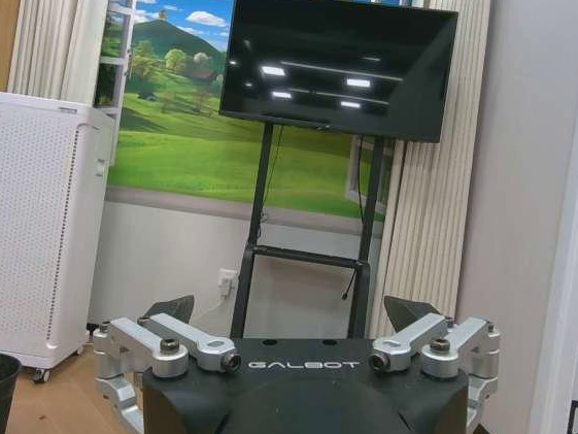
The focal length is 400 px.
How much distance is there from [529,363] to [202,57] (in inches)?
74.45

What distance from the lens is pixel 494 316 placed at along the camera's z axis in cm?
156.3

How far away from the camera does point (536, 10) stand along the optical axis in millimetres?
1629

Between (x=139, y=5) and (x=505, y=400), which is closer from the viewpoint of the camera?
(x=505, y=400)

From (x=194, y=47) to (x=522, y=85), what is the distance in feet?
4.88

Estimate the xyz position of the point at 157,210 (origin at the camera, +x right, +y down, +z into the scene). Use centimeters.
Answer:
(-66.6, -3.1, 200.8)

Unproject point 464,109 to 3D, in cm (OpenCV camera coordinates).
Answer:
(80.2, -49.3, 187.7)

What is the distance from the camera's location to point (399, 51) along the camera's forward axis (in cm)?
174.8

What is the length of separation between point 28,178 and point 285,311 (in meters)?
1.28

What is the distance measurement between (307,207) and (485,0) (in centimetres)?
126.6

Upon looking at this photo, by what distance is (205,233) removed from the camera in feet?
6.62

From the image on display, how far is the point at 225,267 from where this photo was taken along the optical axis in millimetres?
2024

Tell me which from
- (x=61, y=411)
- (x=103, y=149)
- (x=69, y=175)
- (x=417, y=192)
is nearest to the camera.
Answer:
(x=61, y=411)

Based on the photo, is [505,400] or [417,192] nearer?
[505,400]

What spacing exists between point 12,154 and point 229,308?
1.16m

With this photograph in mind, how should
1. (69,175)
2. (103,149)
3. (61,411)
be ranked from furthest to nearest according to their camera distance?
1. (103,149)
2. (69,175)
3. (61,411)

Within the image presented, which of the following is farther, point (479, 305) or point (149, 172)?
point (149, 172)

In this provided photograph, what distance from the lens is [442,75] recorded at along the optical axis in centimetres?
174.6

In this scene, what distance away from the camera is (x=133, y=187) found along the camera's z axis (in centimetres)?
200.1

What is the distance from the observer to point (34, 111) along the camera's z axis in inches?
57.02

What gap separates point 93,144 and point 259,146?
0.77 metres

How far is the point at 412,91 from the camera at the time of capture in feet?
5.75

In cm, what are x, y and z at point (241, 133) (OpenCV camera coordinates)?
(-23.8, -41.7, 200.4)
